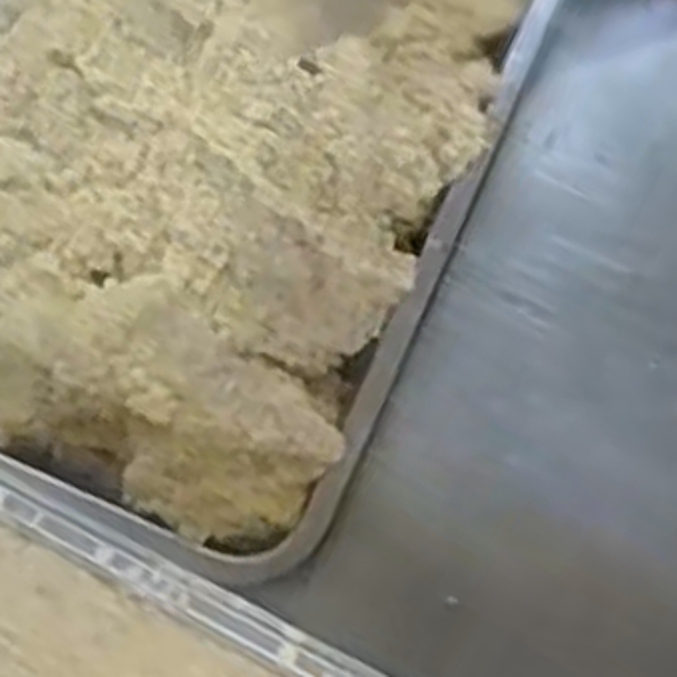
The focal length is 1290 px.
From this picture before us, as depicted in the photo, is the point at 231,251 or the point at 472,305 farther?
the point at 472,305

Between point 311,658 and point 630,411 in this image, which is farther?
point 630,411

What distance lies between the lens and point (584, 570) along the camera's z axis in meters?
0.641

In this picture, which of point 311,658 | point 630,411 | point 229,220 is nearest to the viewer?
point 311,658

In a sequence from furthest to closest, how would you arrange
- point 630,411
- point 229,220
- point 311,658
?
1. point 630,411
2. point 229,220
3. point 311,658

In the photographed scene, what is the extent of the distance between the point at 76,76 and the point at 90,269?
9.2 cm

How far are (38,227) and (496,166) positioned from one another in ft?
0.782

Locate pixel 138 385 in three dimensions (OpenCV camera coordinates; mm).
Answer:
(-92, 21, 593)

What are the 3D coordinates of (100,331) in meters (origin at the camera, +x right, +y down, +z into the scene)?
(-0.107, -0.003, 0.584)

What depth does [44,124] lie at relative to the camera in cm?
60.9

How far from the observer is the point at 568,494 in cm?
64.5

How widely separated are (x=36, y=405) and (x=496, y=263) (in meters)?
0.243

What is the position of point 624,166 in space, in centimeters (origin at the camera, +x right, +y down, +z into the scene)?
(15.1, -9.1, 68.0)

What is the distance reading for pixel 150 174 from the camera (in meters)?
0.587

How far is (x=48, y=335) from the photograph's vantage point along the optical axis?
0.581 m

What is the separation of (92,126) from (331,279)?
0.135 m

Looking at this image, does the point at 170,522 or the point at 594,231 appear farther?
the point at 594,231

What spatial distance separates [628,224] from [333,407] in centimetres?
18.2

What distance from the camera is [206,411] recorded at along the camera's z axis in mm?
597

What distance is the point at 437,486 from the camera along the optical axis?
0.643m

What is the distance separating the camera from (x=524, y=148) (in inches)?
26.76

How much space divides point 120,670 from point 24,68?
0.933 feet

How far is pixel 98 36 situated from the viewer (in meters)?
0.612
